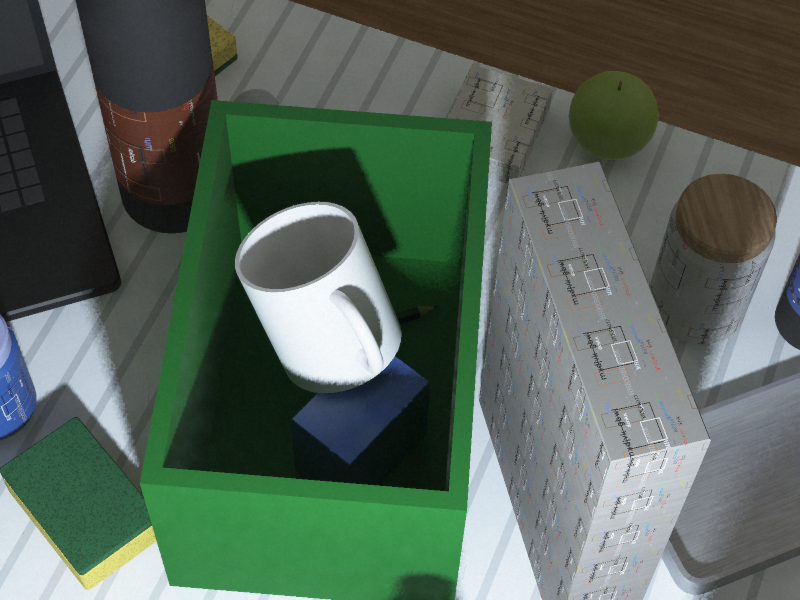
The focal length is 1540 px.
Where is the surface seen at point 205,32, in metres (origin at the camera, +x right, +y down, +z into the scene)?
(-0.138, -0.189, 1.090)

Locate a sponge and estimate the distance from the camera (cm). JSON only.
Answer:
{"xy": [80, 502], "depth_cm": 107.8}

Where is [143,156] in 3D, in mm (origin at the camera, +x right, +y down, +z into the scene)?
(-192, -108, 1155)

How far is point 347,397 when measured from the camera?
42.01 inches

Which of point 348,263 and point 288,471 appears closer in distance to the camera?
point 348,263

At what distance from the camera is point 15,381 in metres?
1.095

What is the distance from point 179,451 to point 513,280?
24.5 centimetres

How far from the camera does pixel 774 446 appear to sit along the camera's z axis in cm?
114.7

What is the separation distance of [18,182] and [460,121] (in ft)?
1.271

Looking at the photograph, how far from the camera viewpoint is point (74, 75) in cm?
132.4

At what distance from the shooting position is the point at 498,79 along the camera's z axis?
1.297 metres

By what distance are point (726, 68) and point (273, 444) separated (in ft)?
4.219

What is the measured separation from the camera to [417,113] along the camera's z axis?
4.298 feet

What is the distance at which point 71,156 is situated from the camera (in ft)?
4.148

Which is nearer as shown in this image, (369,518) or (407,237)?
(369,518)

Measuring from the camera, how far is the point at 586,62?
221.1 centimetres

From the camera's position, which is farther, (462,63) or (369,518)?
(462,63)

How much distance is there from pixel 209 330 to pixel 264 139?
14.3cm
